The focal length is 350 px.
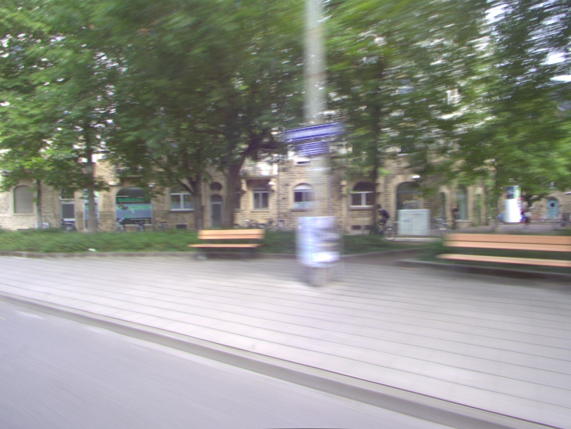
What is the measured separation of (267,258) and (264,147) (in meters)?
6.62

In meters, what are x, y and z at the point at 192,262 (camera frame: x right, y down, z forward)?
(-2.55, 1.28, 9.82)

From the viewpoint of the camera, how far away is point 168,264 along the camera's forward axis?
9.68 m

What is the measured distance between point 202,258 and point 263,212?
1922 centimetres

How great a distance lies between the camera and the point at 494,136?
860 cm

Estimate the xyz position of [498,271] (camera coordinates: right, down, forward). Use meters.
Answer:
(4.14, 1.07, 6.55)

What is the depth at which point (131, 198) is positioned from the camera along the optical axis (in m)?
29.6

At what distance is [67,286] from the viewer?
7464 millimetres

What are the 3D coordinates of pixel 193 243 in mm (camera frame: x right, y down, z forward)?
(-2995, 922, 11620)

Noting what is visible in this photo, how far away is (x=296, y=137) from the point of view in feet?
21.0

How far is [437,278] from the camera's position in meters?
6.67

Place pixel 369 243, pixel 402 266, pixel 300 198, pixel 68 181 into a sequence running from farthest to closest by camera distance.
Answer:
1. pixel 300 198
2. pixel 68 181
3. pixel 369 243
4. pixel 402 266

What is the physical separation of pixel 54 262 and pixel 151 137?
15.2ft

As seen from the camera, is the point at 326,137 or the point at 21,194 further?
the point at 21,194

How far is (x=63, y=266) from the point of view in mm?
10023

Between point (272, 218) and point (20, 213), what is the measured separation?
1895cm

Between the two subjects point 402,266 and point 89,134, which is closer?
point 402,266

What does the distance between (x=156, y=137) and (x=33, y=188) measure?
61.3 ft

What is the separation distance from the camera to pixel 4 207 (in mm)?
27293

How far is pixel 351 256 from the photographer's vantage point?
30.7 feet

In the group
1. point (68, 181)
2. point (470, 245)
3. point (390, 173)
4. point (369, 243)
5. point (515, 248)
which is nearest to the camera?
point (515, 248)

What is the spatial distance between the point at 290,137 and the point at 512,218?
114 feet

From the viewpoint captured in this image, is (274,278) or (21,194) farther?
(21,194)
